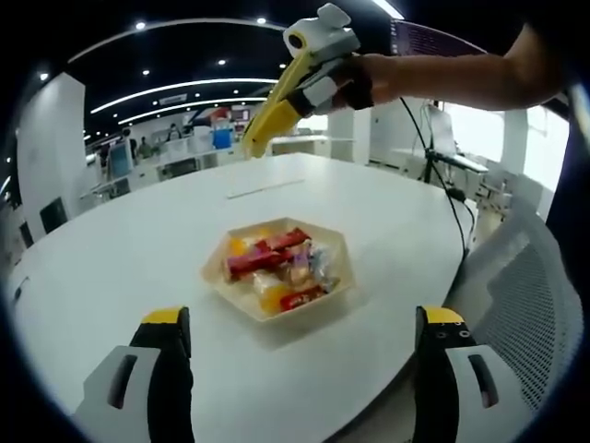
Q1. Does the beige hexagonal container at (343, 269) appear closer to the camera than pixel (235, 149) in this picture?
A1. Yes.

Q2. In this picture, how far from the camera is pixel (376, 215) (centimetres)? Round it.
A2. Around 45 cm.

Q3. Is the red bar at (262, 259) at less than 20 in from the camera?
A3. Yes.

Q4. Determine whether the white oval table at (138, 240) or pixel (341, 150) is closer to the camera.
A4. The white oval table at (138, 240).

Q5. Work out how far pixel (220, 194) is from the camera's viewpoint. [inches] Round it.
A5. Around 24 in.

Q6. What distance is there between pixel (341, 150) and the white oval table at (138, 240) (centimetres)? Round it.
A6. Around 450 cm.

